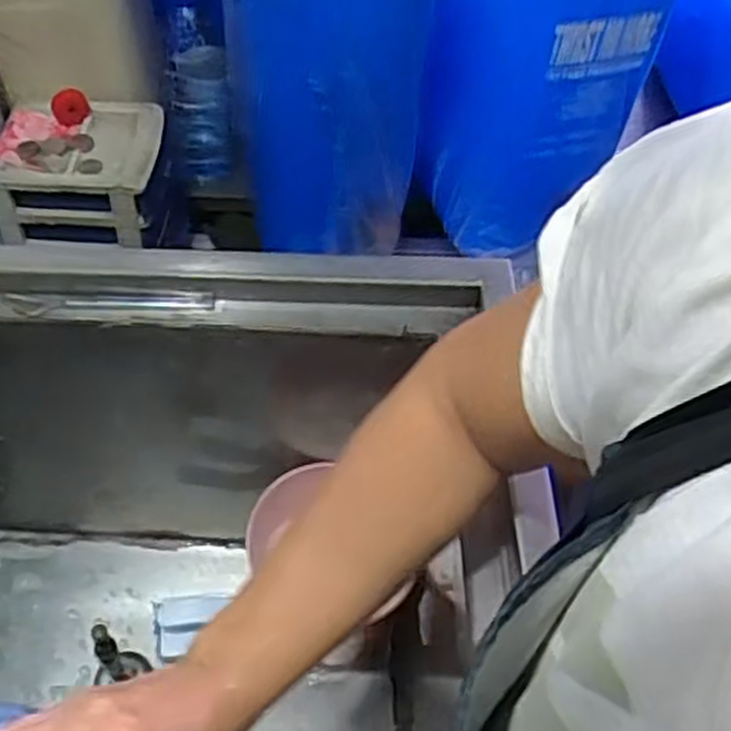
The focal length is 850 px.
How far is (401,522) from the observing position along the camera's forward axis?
45.1 cm

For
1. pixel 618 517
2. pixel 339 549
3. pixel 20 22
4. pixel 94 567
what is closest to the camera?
pixel 618 517

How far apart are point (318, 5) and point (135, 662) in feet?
1.934

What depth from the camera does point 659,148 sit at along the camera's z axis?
296mm

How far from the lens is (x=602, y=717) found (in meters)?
0.257

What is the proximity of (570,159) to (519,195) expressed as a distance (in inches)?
2.38

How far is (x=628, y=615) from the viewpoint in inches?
10.09

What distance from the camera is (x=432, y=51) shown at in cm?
74.6

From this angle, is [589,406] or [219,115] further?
[219,115]

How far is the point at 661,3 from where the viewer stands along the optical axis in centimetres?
73.9

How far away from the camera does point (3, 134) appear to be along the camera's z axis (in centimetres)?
82.1

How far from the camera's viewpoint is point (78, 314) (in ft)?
2.036

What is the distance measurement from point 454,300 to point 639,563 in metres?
0.389

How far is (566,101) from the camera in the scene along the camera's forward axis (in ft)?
2.591

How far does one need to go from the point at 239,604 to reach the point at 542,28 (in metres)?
0.536

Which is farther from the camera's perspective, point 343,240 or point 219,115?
point 219,115

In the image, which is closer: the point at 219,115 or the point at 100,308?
the point at 100,308

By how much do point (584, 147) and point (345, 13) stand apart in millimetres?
287

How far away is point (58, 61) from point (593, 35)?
53.8 cm

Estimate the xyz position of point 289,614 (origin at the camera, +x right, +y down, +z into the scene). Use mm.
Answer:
(-40, 128, 451)

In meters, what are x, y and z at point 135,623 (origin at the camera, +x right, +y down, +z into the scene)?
(-0.236, 0.262, 0.873)

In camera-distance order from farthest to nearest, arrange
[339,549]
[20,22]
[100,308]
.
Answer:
[20,22] > [100,308] > [339,549]

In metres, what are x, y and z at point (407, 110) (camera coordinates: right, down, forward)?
(0.040, -0.243, 0.798)
